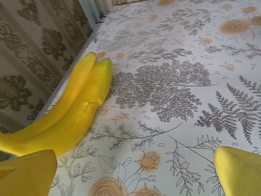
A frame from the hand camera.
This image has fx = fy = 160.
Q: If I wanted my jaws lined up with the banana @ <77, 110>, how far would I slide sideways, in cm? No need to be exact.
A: 7 to the left
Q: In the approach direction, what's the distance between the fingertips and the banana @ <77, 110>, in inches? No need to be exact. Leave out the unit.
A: 4
